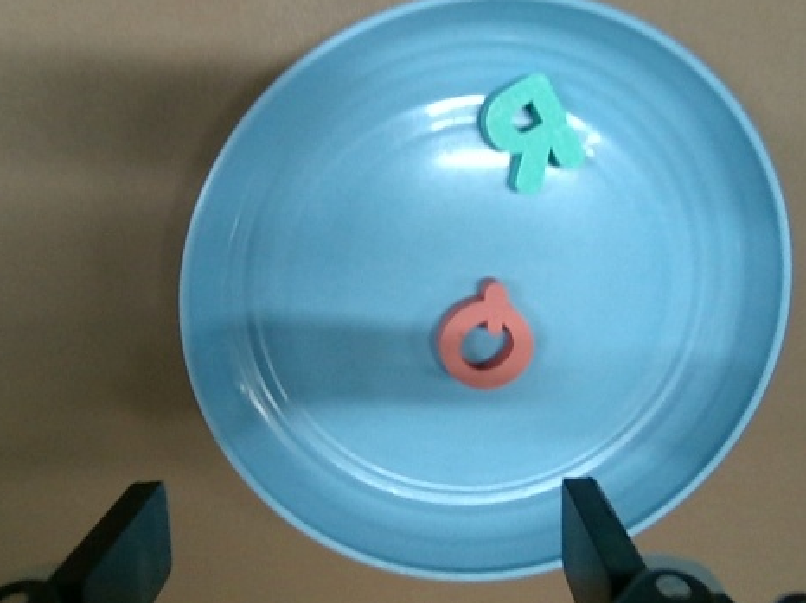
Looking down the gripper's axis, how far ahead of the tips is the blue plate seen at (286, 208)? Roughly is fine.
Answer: 6 cm
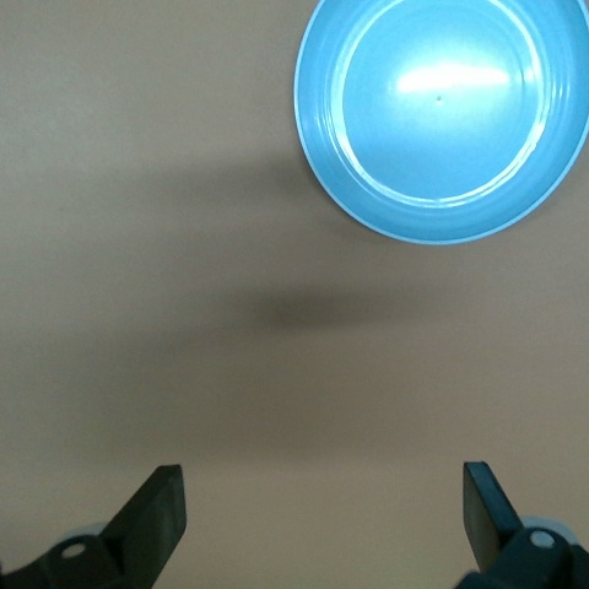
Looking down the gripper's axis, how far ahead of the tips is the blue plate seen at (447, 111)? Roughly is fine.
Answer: 19 cm
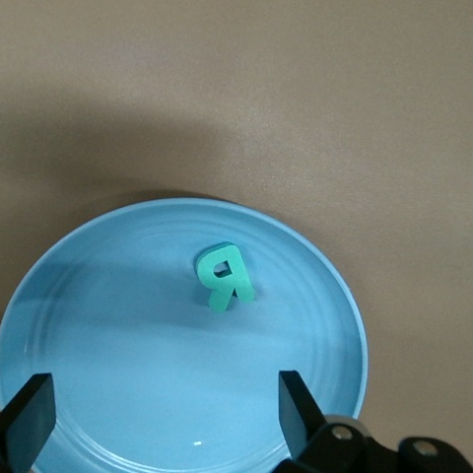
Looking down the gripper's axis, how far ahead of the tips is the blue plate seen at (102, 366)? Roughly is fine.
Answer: 5 cm
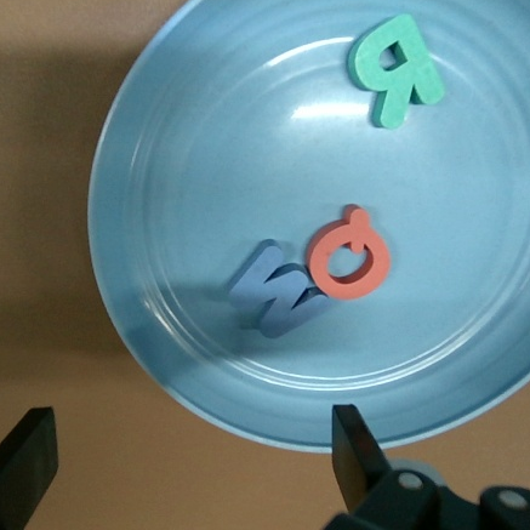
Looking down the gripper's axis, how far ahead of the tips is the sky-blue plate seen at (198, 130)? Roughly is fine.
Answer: 2 cm
